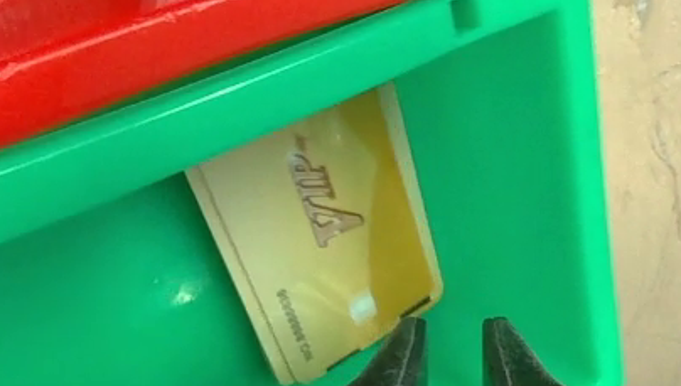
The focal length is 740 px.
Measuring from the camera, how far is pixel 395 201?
217mm

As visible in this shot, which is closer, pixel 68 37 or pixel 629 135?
pixel 68 37

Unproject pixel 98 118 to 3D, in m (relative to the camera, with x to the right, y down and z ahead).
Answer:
(-0.033, -0.010, 0.110)

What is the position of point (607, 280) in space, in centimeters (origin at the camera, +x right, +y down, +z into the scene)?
(6.9, 2.2, 18.0)

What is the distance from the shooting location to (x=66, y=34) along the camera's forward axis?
0.109 metres

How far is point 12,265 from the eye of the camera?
0.594 ft

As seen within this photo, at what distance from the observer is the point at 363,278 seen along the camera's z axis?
0.715ft

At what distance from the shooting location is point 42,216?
106 millimetres

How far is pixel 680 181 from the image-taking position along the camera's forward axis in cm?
32.3

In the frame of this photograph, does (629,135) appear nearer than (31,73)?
No

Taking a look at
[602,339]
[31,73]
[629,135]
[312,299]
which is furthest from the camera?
[629,135]

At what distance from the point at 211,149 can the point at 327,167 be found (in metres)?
0.088

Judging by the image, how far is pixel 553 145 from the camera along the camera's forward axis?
6.57 inches

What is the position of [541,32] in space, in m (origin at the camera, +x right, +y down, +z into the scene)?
(0.043, -0.034, 0.155)

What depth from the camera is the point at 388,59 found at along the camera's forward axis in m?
0.130

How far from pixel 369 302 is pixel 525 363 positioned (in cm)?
11.3

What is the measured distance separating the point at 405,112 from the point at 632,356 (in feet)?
0.661

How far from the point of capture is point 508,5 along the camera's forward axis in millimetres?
142

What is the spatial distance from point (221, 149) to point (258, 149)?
7.4 cm

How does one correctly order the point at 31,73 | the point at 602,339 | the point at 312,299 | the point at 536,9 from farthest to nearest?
the point at 312,299, the point at 602,339, the point at 536,9, the point at 31,73

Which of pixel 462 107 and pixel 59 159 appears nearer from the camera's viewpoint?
pixel 59 159

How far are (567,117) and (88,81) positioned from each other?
0.327 feet

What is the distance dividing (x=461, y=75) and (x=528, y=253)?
50mm
